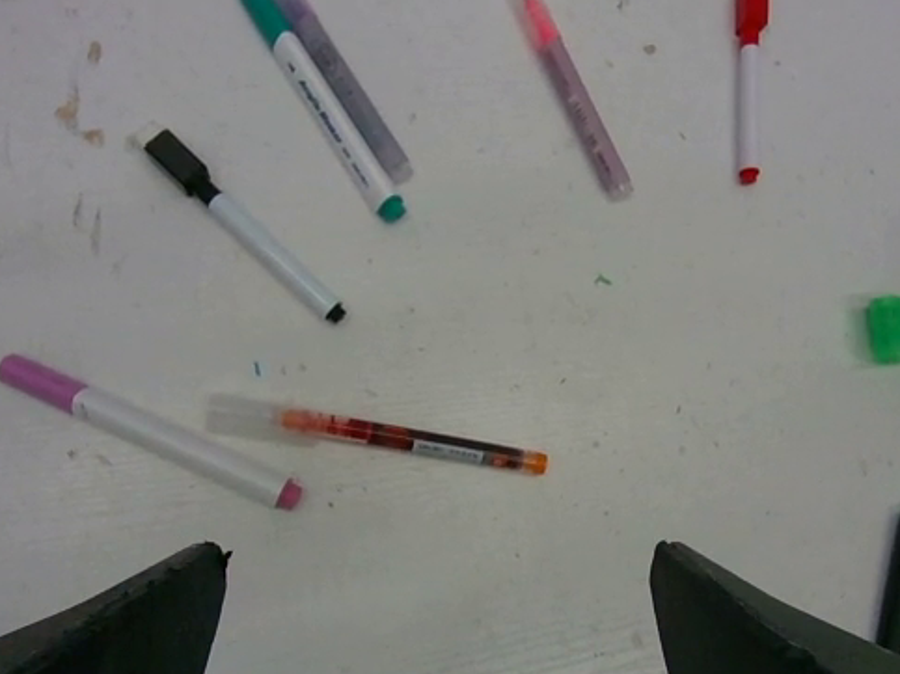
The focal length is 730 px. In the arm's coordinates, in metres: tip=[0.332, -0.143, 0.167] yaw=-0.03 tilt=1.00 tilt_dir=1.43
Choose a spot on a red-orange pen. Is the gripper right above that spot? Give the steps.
Red-orange pen: at (233, 414)
Going straight down, the gripper lands at: (396, 550)
Error right in the picture ≈ -0.068 m
Error up in the picture ≈ 0.054 m
Picture right, in the arm's axes = (cos(yaw), sin(yaw)) = (cos(-0.03), sin(-0.03)) = (1.000, -0.030)
Picture up, in the arm's axes = (-sin(yaw), cos(yaw)) = (0.030, 1.000)
Move = error right × picture right + error up × picture up = -0.068 × (1.000, -0.030) + 0.054 × (0.030, 1.000) = (-0.066, 0.056) m
Goal = tip + move = (0.332, -0.143) + (-0.066, 0.056) = (0.266, -0.087) m
Length of the move = √((-0.066)² + 0.056²) = 0.087 m
Lined up (within 0.02 m)? 0.087 ≥ 0.02, so no
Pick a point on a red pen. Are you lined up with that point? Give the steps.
Red pen: at (750, 32)
Going straight down, the gripper lands at: (396, 550)
Error right in the picture ≈ 0.170 m
Error up in the picture ≈ 0.258 m
Picture right, in the arm's axes = (cos(yaw), sin(yaw)) = (cos(-0.03), sin(-0.03)) = (1.000, -0.030)
Picture up, in the arm's axes = (-sin(yaw), cos(yaw)) = (0.030, 1.000)
Move = error right × picture right + error up × picture up = 0.170 × (1.000, -0.030) + 0.258 × (0.030, 1.000) = (0.178, 0.253) m
Goal = tip + move = (0.332, -0.143) + (0.178, 0.253) = (0.510, 0.110) m
Length of the move = √(0.178² + 0.253²) = 0.309 m
Lined up (within 0.02 m)? 0.309 ≥ 0.02, so no
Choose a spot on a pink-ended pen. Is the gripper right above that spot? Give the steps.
Pink-ended pen: at (600, 144)
Going straight down, the gripper lands at: (396, 550)
Error right in the picture ≈ 0.089 m
Error up in the picture ≈ 0.187 m
Picture right, in the arm's axes = (cos(yaw), sin(yaw)) = (cos(-0.03), sin(-0.03)) = (1.000, -0.030)
Picture up, in the arm's axes = (-sin(yaw), cos(yaw)) = (0.030, 1.000)
Move = error right × picture right + error up × picture up = 0.089 × (1.000, -0.030) + 0.187 × (0.030, 1.000) = (0.095, 0.184) m
Goal = tip + move = (0.332, -0.143) + (0.095, 0.184) = (0.427, 0.041) m
Length of the move = √(0.095² + 0.184²) = 0.207 m
Lined up (within 0.02 m)? 0.207 ≥ 0.02, so no
